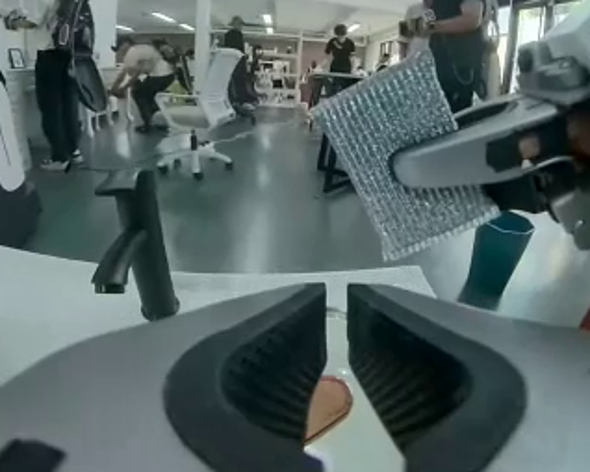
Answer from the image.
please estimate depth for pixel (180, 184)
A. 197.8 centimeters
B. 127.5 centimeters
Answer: A.
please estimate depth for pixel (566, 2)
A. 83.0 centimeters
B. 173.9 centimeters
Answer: B.
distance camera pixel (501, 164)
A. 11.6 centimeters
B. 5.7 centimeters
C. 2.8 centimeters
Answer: A.
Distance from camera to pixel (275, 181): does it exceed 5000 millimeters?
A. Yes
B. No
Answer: B.
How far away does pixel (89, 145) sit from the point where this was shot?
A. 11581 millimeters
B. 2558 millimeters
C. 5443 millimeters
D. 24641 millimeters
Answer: B.
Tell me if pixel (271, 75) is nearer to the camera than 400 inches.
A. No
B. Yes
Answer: B.
